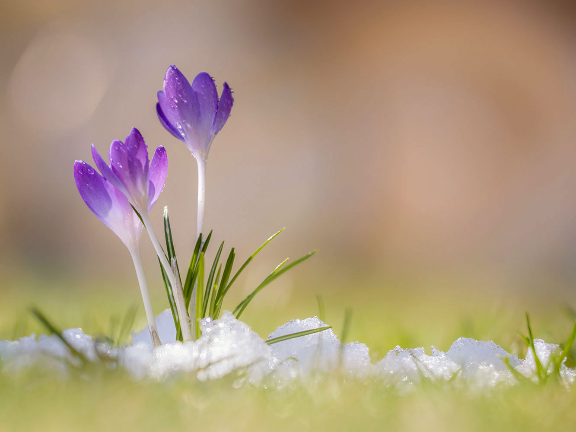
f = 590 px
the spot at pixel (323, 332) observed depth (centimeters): 25.5
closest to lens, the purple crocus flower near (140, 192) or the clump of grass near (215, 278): purple crocus flower
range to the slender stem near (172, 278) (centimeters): 22.0
